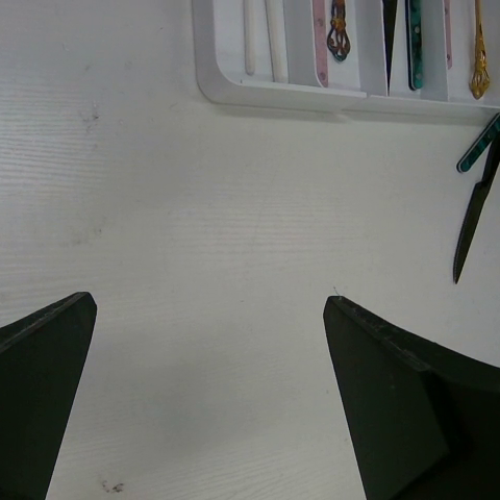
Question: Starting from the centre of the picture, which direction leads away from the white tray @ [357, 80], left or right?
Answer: left

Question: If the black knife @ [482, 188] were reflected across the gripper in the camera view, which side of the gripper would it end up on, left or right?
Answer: left

